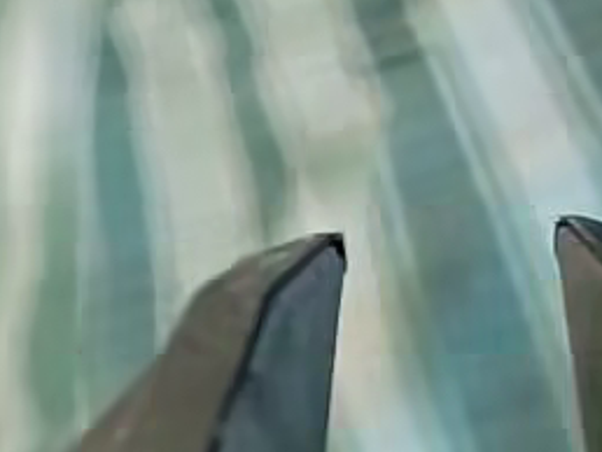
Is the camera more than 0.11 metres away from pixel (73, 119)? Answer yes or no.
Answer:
yes
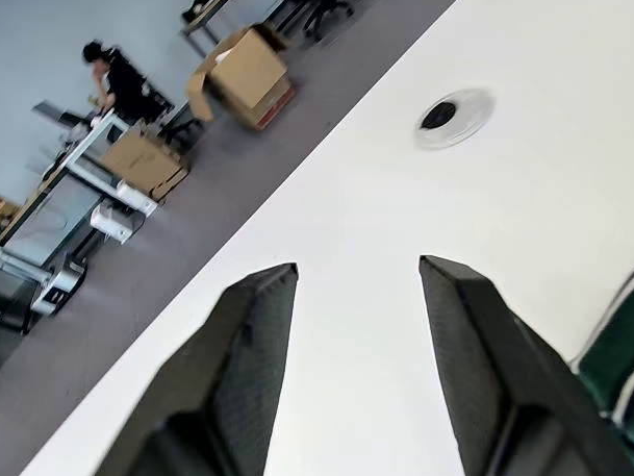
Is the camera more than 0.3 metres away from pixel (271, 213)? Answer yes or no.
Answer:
yes
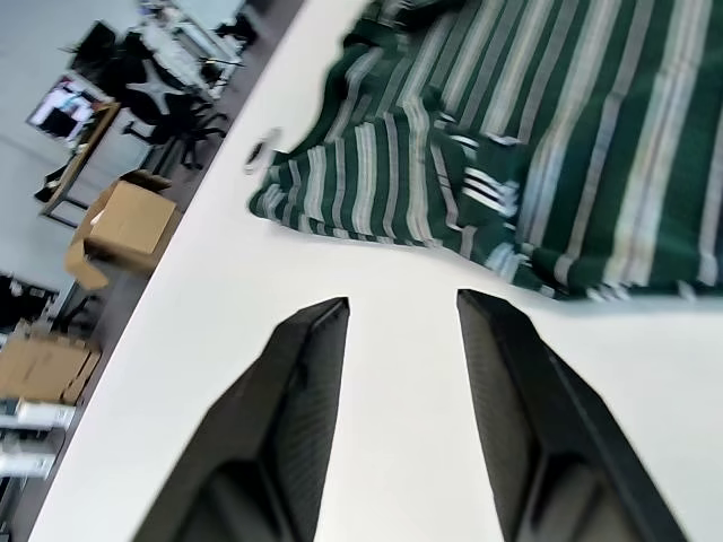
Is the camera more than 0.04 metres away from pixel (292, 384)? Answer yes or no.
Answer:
yes
